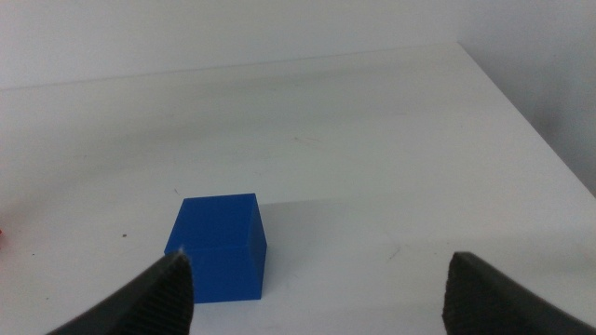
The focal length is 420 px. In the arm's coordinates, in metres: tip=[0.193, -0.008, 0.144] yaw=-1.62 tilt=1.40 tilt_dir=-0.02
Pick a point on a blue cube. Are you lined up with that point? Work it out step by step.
Blue cube: at (218, 247)
Where the gripper would land if lowered vertically: below the picture
Offset right in the picture ≈ -0.063 m
Offset up in the picture ≈ 0.104 m
Picture right, in the arm's axes = (cos(yaw), sin(yaw)) = (cos(-1.62), sin(-1.62)) = (-0.049, -0.999)
Picture up, in the arm's axes = (-sin(yaw), cos(yaw)) = (0.999, -0.049)
Move = offset right × picture right + offset up × picture up = -0.063 × (-0.049, -0.999) + 0.104 × (0.999, -0.049) = (0.107, 0.058) m
Target = tip + move = (0.193, -0.008) + (0.107, 0.058) = (0.300, 0.050) m
Distance to move = √(0.107² + 0.058²) = 0.122 m
Lined up (within 0.02 m)? 0.122 ≥ 0.02, so no
